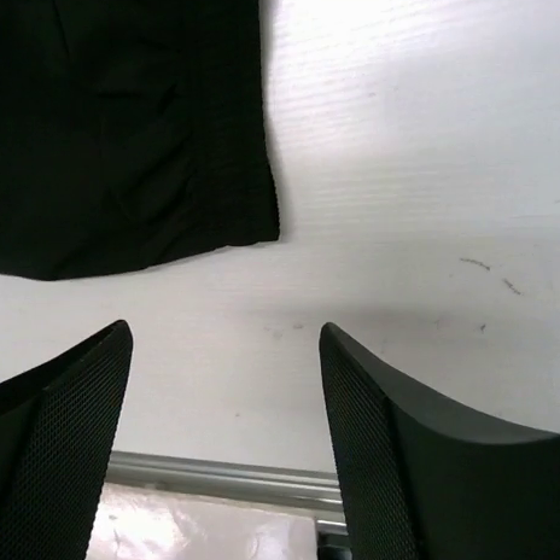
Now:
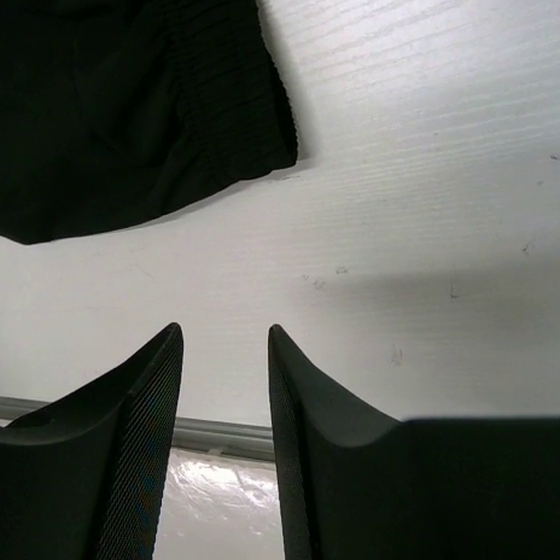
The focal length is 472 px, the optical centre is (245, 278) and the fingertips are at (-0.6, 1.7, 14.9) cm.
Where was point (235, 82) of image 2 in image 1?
[240, 172]
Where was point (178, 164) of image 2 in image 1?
[179, 227]
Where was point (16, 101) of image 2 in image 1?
[34, 151]
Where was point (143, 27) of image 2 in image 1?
[171, 116]
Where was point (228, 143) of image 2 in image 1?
[227, 216]
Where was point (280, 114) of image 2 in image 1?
[271, 201]
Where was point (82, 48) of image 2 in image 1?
[110, 121]
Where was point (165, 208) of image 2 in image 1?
[159, 260]
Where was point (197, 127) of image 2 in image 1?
[203, 200]
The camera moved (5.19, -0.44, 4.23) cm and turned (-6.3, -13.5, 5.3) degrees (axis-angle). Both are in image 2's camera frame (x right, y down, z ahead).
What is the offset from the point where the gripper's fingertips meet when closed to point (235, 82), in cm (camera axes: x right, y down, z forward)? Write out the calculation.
In image 1: (240, 172)
Lens distortion: small
Without the rotation = (240, 172) rotated by (6.3, 13.5, -5.3) degrees = (342, 108)
Shift in x = 342 - 235 = 107 px
Pixels from centre = 342 - 245 = 97 px
Depth = (focal length * move right - pixels from centre * move ahead) / shift = (472 * 5.19 - 97 * 4.23) / 107 = (2449.68 - 410.31) / 107 = 2039.37 / 107 = 19.1 cm
Right of the camera = (x - centre x) * depth / focal length = (235 - 245) * 19.1 / 472 = -0.4 cm
Down from the camera = (y - centre y) * depth / focal length = (82 - 278) * 19.1 / 472 = -7.9 cm
From the fingertips = (right, down, depth) - fingertips = (-0.4, -7.9, 19.1) - (-0.6, 1.7, 14.9) = (0.2, -9.6, 4.2) cm
Between the fingers? no
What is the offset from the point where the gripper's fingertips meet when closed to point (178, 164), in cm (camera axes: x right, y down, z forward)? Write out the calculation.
In image 1: (179, 227)
Lens distortion: small
Without the rotation = (179, 227) rotated by (6.3, 13.5, -5.3) degrees = (284, 175)
Shift in x = 284 - 178 = 106 px
Pixels from centre = 284 - 245 = 39 px
Depth = (focal length * move right - pixels from centre * move ahead) / shift = (472 * 5.19 - 39 * 4.23) / 106 = (2449.68 - 164.97) / 106 = 2284.71 / 106 = 21.6 cm
Right of the camera = (x - centre x) * depth / focal length = (178 - 245) * 21.6 / 472 = -3.1 cm
Down from the camera = (y - centre y) * depth / focal length = (164 - 278) * 21.6 / 472 = -5.2 cm
From the fingertips = (right, down, depth) - fingertips = (-3.1, -5.2, 21.6) - (-0.6, 1.7, 14.9) = (-2.5, -6.9, 6.7) cm
Between the fingers? no
